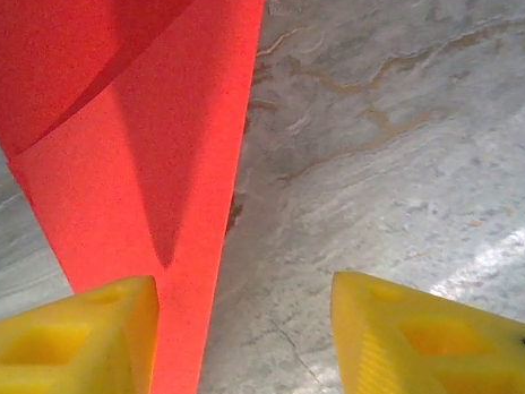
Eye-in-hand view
gripper move toward the red paper at column 100, row 16 (cm; count right and up and forward as positive) = (-3.7, +4.9, +4.8)
